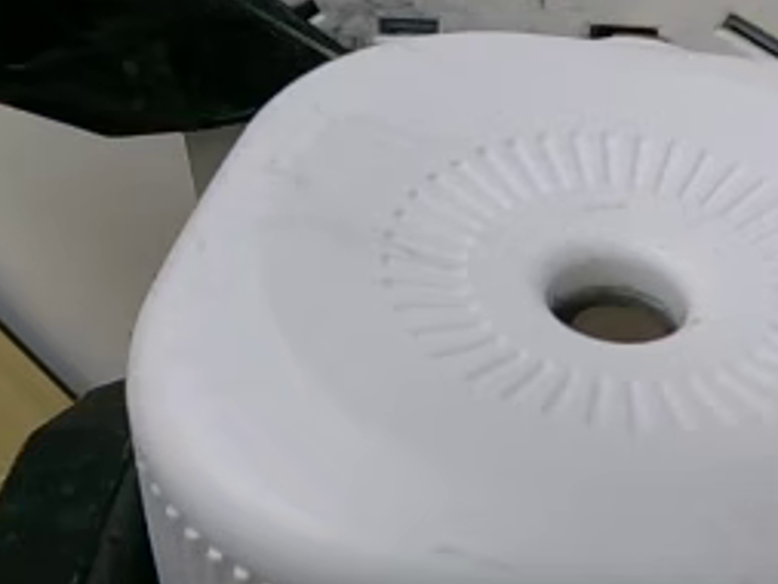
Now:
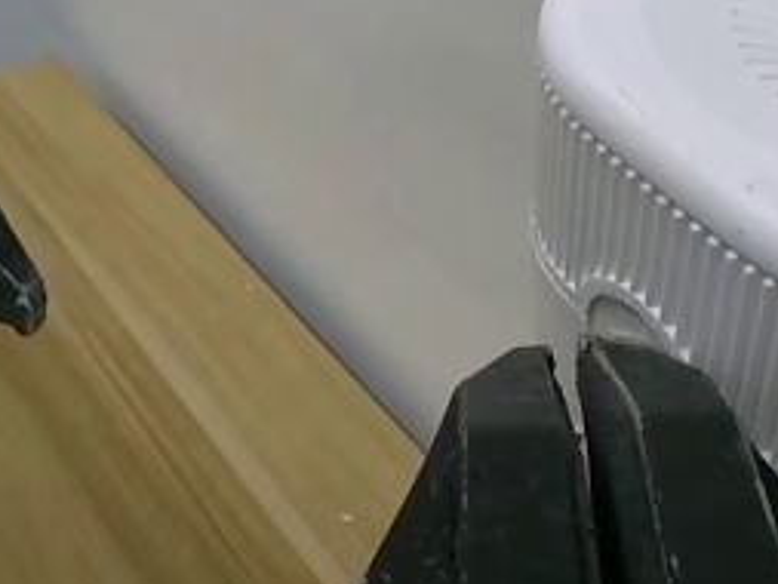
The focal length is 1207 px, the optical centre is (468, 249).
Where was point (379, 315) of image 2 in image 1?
[31, 282]
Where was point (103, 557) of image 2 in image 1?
out of view
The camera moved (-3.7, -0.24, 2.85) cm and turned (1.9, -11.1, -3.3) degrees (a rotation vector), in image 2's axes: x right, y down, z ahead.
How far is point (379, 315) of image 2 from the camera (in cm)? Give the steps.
Match in image 1: (31, 282)
Lens distortion: small
Without the rotation = (31, 282) rotated by (-1.9, 11.1, 3.3) degrees = (278, 302)
Shift in x = 278 - 379 = -101 px
Pixels from centre = 278 - 468 = -190 px
Depth = (focal length × move right - pixels from centre × move ahead) / shift = (1207 × (-3.7) - (-190) × 2.85) / (-101) = (-4465.9 - (-541.5)) / (-101) = -3924.4 / (-101) = 38.9 cm
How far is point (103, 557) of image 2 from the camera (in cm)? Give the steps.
Match in image 1: out of view, so can't triangulate
Depth by eye ≈ 34.4 cm
